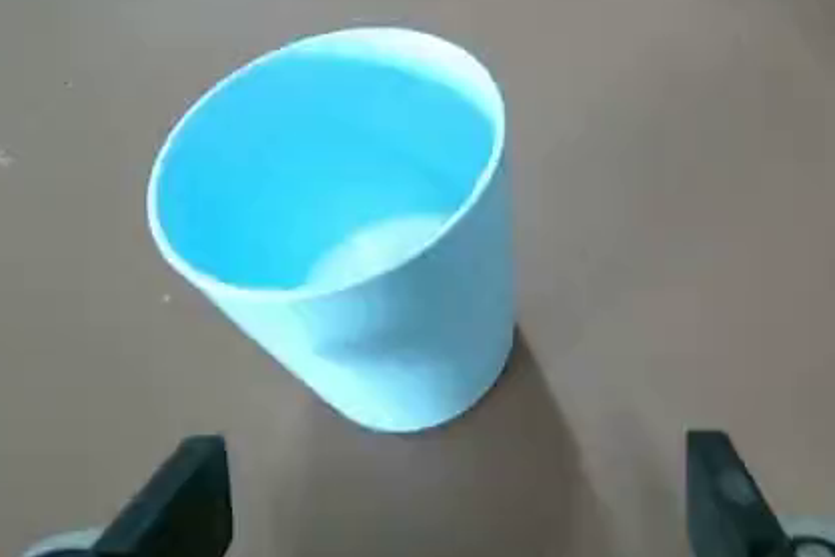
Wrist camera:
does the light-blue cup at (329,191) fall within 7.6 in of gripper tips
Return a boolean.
True
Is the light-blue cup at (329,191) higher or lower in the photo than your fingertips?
Higher
